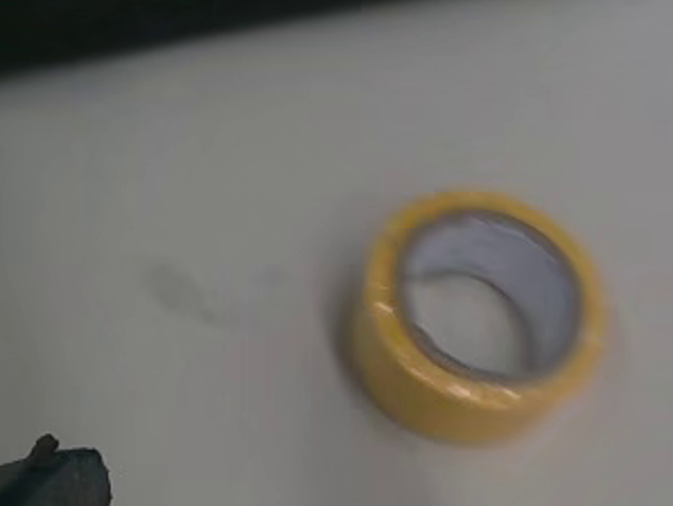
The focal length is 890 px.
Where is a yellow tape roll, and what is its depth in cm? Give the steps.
Location: (493, 238)
Edges: (450, 439), (510, 198)
Apparent size = √((510 − 450)² + (439 − 198)²) = 248 px
True size ≈ 4.8 cm
Depth = focal length × true size ÷ apparent size = 890 × 4.8 ÷ 248 = 17.2 cm
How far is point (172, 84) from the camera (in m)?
0.181
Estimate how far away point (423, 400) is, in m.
0.153
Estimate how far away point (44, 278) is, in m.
0.157
